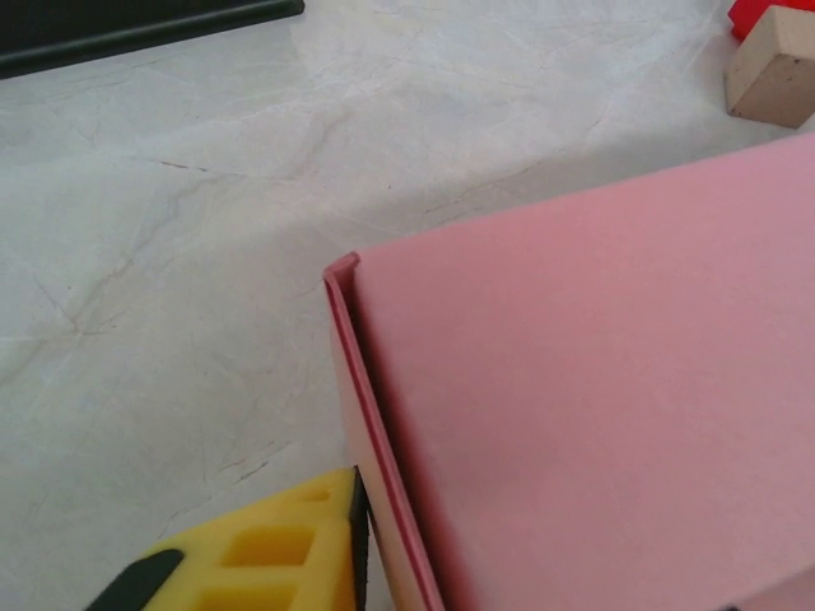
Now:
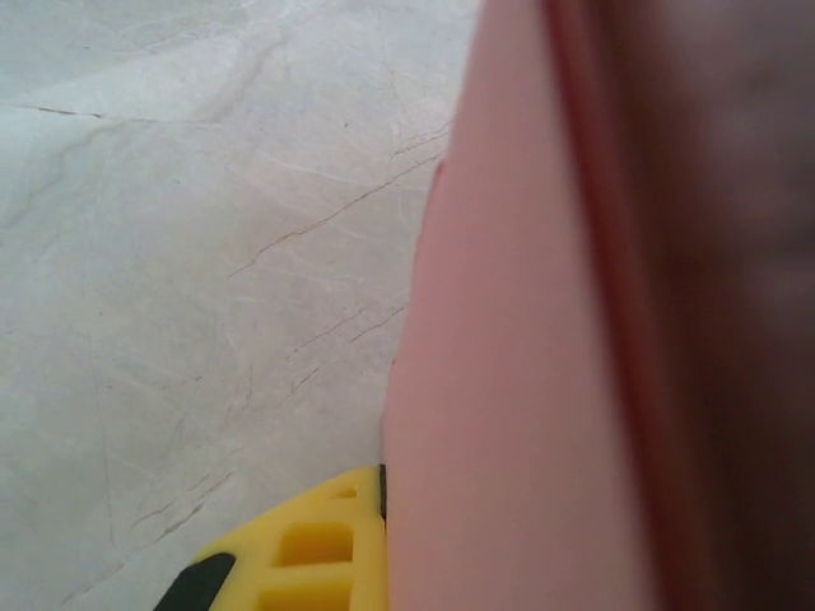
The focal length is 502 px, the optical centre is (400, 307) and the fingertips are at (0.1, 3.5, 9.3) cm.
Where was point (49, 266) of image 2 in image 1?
[165, 281]
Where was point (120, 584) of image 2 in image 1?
[208, 510]
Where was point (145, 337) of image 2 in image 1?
[232, 338]
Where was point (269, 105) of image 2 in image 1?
[331, 167]
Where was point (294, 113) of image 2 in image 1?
[350, 175]
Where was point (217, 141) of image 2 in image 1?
[291, 194]
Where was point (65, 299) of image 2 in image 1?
[176, 306]
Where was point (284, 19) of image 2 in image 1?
[347, 100]
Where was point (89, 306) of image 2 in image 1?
[193, 312]
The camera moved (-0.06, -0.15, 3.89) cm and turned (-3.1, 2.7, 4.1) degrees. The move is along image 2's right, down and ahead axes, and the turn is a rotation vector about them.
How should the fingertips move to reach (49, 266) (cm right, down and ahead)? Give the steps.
Same point in image 1: (165, 281)
Lens distortion: small
With the camera's turn undone = (165, 281) rotated by (3.1, -2.7, -4.1) degrees = (132, 271)
Shift in x = 132 - 49 = 83 px
Pixels from centre = 132 - 400 = -268 px
Depth = (focal length * move right - pixels from centre * move ahead) / shift = (502 * (-0.06) - (-268) * 3.89) / 83 = (-30.12 - (-1042.52)) / 83 = 1012.4 / 83 = 12.2 cm
Right of the camera: about -8.7 cm
Down from the camera: about -1.0 cm
Offset = (right, down, depth) - fingertips = (-8.7, -1.0, 12.2) - (0.1, 3.5, 9.3) = (-8.8, -4.5, 2.9) cm
Between the fingers? no
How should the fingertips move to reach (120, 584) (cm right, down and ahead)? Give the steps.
Same point in image 1: (208, 510)
Lens distortion: small
With the camera's turn undone = (208, 510) rotated by (3.1, -2.7, -4.1) degrees = (199, 496)
Shift in y = 496 - 584 = -88 px
Pixels from centre = 496 - 307 = 189 px
Depth = (focal length * move down - pixels from centre * move ahead) / shift = (502 * (-0.15) - 189 * 3.89) / (-88) = (-75.3 - 735.21) / (-88) = -810.51 / (-88) = 9.2 cm
Right of the camera = (x - centre x) * depth / focal length = (120 - 400) * 9.2 / 502 = -5.1 cm
Down from the camera = (y - centre y) * depth / focal length = (584 - 307) * 9.2 / 502 = 5.1 cm
Offset = (right, down, depth) - fingertips = (-5.1, 5.1, 9.2) - (0.1, 3.5, 9.3) = (-5.2, 1.6, -0.1) cm
Between the fingers? no
